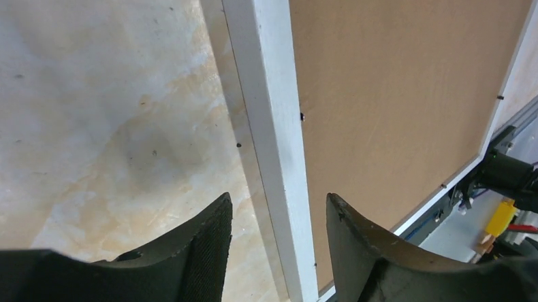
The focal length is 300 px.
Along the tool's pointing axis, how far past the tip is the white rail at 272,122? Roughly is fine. About 3 centimetres, forward only.
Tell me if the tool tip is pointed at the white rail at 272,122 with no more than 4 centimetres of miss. Yes
